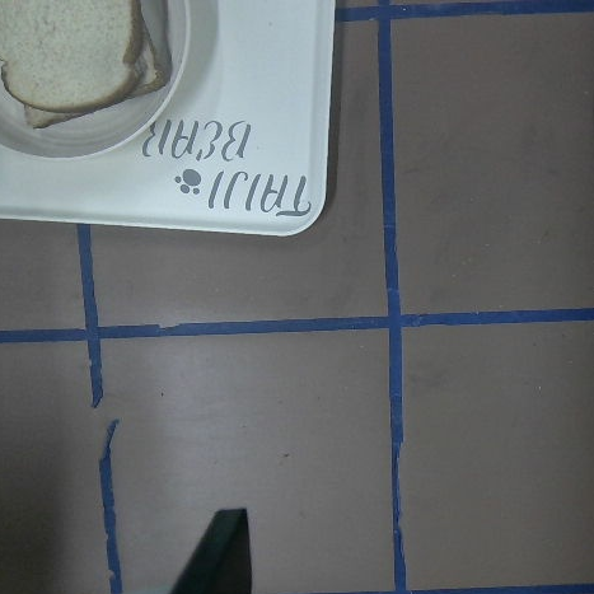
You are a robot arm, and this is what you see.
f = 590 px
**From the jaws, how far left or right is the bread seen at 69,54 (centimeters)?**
left by 23.3 centimeters

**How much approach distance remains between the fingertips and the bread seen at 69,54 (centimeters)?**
27.9 centimeters

